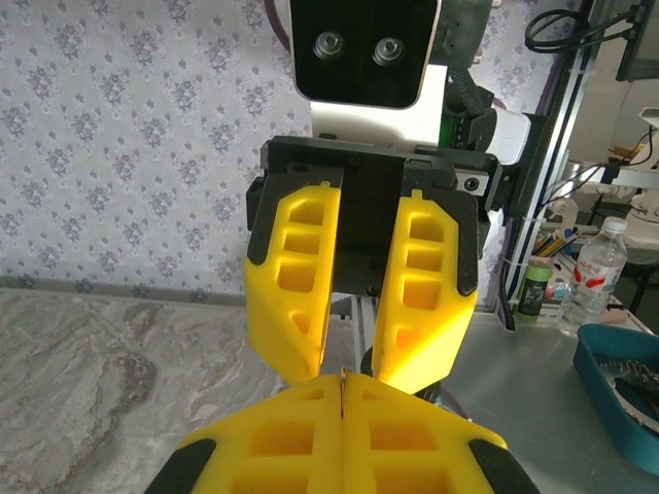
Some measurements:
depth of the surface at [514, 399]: 23 inches
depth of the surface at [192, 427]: 20 inches
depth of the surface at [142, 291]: 32 inches
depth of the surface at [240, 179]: 28 inches
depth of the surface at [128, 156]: 28 inches
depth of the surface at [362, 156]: 6 inches
